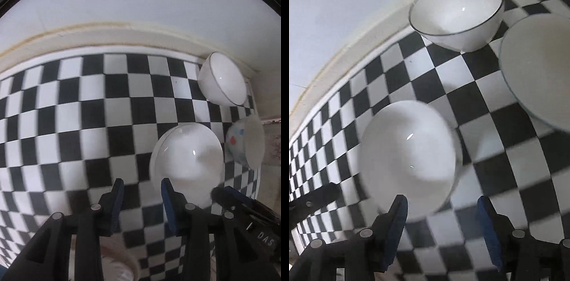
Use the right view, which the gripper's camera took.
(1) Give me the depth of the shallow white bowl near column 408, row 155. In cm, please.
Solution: ~22.4 centimeters.
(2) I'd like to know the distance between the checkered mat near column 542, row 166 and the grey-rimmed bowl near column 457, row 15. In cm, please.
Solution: ~23.5 centimeters.
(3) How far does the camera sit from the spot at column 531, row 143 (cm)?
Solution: ~16.2 centimeters.
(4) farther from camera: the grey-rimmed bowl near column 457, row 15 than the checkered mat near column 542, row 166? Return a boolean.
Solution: True
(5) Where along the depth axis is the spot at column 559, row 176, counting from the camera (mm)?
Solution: ~144 millimeters.
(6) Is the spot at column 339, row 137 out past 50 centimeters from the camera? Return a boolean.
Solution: False
